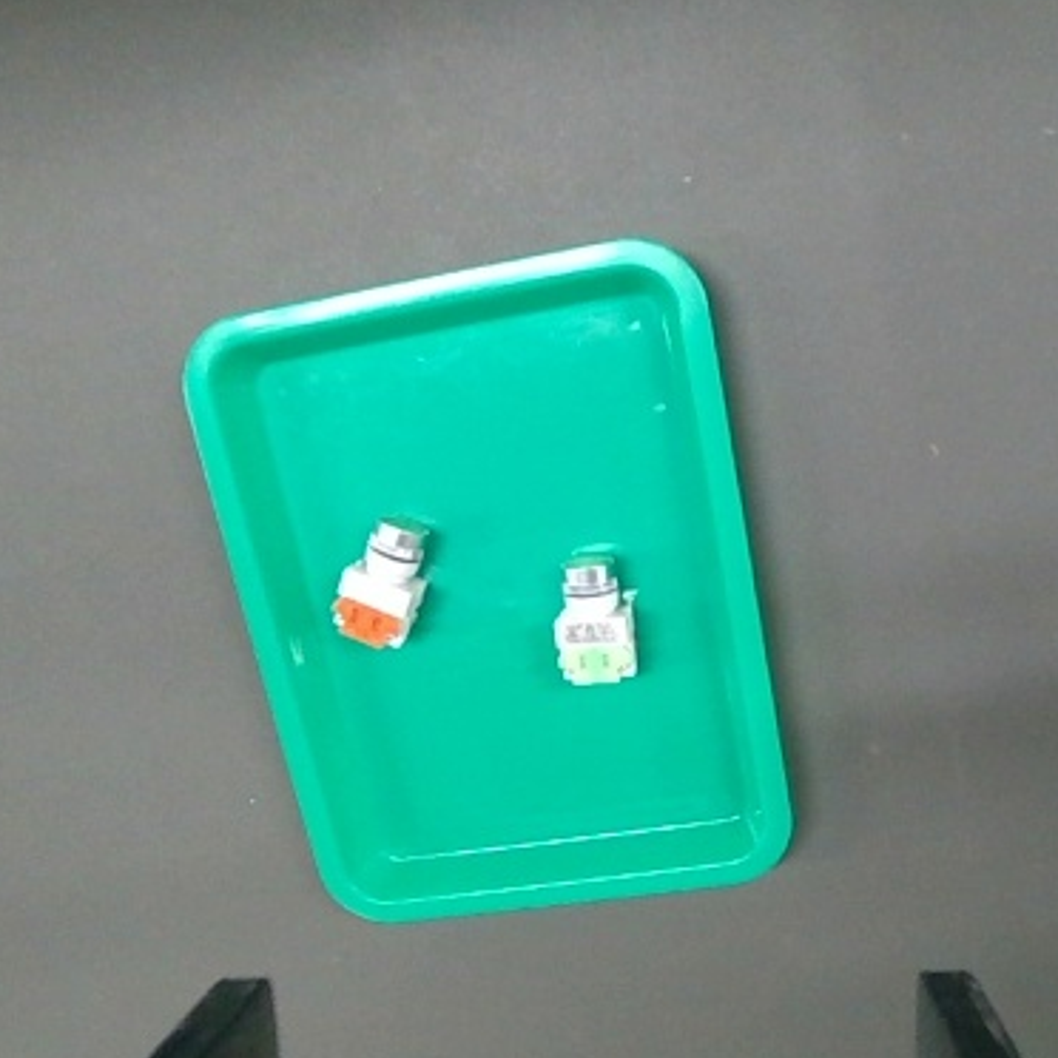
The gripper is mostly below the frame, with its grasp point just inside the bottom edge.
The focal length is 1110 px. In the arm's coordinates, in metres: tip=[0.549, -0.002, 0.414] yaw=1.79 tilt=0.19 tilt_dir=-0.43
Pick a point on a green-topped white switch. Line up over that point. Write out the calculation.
Green-topped white switch: pixel (592, 624)
Going straight down, the gripper lands at: (741, 570)
Gap right in the image: about -0.074 m
Gap up in the image: about -0.028 m
Image right, in the arm's axes = (cos(yaw), sin(yaw)) = (cos(1.79), sin(1.79)) = (-0.217, 0.976)
Image up, in the arm's axes = (-sin(yaw), cos(yaw)) = (-0.976, -0.217)
Move = gap right * image right + gap up * image up = -0.074 * (-0.217, 0.976) + (-0.028) * (-0.976, -0.217) = (0.043, -0.066) m
Target = tip + move = (0.549, -0.002) + (0.043, -0.066) = (0.592, -0.068) m
Distance to move = sqrt(0.043^2 + (-0.066)^2) = 0.079 m
Lined up before moving (within 0.02 m)? 0.079 >= 0.02, so no
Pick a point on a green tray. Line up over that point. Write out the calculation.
Green tray: pixel (493, 396)
Going straight down, the gripper lands at: (741, 570)
Gap right in the image: about -0.127 m
Gap up in the image: about 0.085 m
Image right, in the arm's axes = (cos(yaw), sin(yaw)) = (cos(1.79), sin(1.79)) = (-0.217, 0.976)
Image up, in the arm's axes = (-sin(yaw), cos(yaw)) = (-0.976, -0.217)
Move = gap right * image right + gap up * image up = -0.127 * (-0.217, 0.976) + 0.085 * (-0.976, -0.217) = (-0.055, -0.142) m
Target = tip + move = (0.549, -0.002) + (-0.055, -0.142) = (0.494, -0.144) m
Distance to move = sqrt((-0.055)^2 + (-0.142)^2) = 0.152 m
Lined up before moving (within 0.02 m)? 0.152 >= 0.02, so no
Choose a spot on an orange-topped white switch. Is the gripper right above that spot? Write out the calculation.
Orange-topped white switch: pixel (385, 587)
Going straight down, the gripper lands at: (741, 570)
Gap right in the image: about -0.180 m
Gap up in the image: about -0.009 m
Image right, in the arm's axes = (cos(yaw), sin(yaw)) = (cos(1.79), sin(1.79)) = (-0.217, 0.976)
Image up, in the arm's axes = (-sin(yaw), cos(yaw)) = (-0.976, -0.217)
Move = gap right * image right + gap up * image up = -0.180 * (-0.217, 0.976) + (-0.009) * (-0.976, -0.217) = (0.048, -0.174) m
Target = tip + move = (0.549, -0.002) + (0.048, -0.174) = (0.597, -0.176) m
Distance to move = sqrt(0.048^2 + (-0.174)^2) = 0.180 m
Lined up (within 0.02 m)? 0.180 >= 0.02, so no
